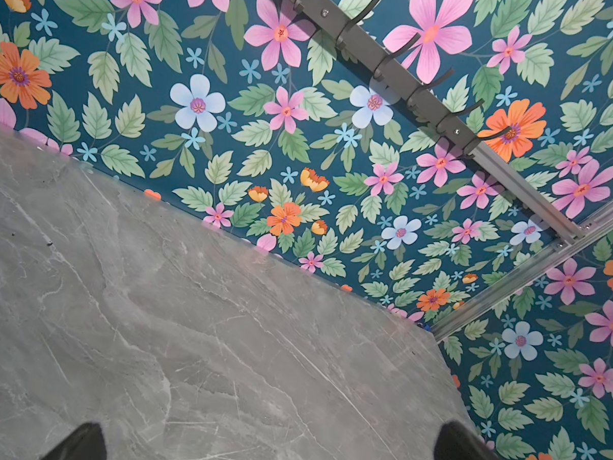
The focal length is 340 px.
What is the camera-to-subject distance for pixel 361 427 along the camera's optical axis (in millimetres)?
573

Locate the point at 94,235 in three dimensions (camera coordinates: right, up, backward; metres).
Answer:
(-0.316, -0.008, -0.477)

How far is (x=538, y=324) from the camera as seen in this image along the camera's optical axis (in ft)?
2.822

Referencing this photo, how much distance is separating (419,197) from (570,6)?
343 mm

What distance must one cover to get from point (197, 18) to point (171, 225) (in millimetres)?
308

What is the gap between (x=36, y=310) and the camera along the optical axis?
36.1 centimetres

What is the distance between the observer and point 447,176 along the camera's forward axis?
726mm

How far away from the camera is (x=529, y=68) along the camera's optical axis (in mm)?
609

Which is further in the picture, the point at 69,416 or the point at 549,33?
the point at 549,33

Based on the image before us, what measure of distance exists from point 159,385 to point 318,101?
47.2cm

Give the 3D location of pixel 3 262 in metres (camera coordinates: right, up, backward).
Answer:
(-0.362, -0.036, -0.371)

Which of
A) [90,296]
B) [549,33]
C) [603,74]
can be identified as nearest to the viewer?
[90,296]

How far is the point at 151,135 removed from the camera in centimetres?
57.3

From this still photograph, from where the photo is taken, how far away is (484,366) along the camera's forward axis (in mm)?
911

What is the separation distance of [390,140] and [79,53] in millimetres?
525

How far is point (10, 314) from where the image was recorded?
0.341 metres

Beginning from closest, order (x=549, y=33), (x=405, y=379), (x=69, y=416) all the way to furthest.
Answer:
1. (x=69, y=416)
2. (x=549, y=33)
3. (x=405, y=379)

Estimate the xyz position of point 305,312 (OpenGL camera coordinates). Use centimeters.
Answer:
(-0.6, -15.6, -67.9)

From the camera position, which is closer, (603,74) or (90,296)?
(90,296)

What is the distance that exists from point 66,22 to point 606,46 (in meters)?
0.821

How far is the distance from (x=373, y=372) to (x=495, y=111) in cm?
50.5

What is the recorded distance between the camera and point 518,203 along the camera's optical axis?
2.615ft

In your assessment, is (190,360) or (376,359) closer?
(190,360)
